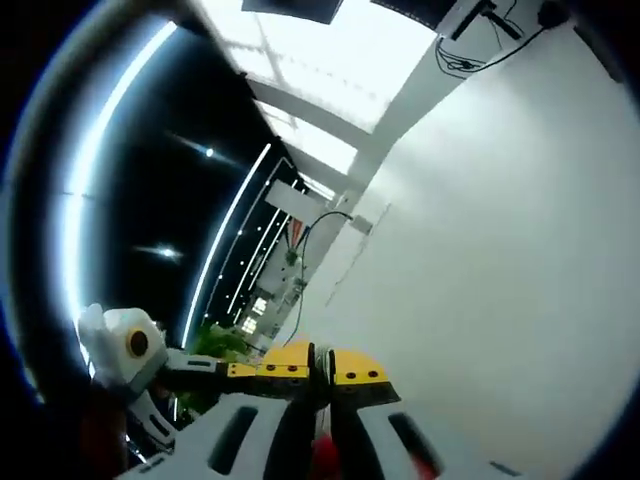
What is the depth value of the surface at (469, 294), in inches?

approx. 5.0 inches

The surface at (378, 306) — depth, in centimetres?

approx. 26.0 centimetres

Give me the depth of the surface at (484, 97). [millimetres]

approx. 218 millimetres

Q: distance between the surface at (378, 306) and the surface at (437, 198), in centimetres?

approx. 16.6 centimetres

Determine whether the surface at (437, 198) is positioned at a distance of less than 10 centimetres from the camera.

no

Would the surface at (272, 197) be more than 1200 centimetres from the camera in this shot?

no

